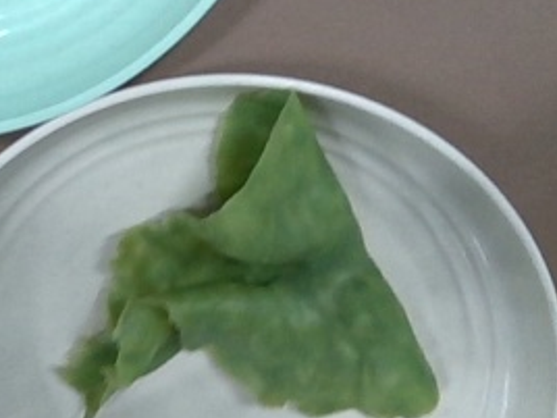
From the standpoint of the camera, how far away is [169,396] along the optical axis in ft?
0.812

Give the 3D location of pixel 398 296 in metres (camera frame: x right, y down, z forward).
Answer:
(0.034, 0.025, 0.242)

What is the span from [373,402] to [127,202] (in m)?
0.092

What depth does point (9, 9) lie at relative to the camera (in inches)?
8.00

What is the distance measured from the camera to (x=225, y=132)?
0.215 m

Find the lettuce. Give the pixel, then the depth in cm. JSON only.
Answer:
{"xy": [271, 288], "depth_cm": 22.5}

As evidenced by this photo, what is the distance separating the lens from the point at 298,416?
0.831ft

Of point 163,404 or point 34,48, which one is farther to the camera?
point 163,404

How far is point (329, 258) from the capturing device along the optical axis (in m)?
0.227

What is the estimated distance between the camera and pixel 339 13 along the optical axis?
22.7cm

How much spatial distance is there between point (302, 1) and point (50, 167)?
0.084m

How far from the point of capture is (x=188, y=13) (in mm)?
196

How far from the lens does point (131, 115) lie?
0.688ft

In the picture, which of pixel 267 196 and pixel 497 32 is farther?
pixel 497 32

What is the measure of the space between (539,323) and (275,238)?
0.260 feet

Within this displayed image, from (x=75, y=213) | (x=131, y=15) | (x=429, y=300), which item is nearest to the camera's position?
(x=131, y=15)

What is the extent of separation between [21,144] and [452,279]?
0.422 feet

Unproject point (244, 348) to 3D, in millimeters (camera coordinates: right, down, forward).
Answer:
(-10, 39, 230)
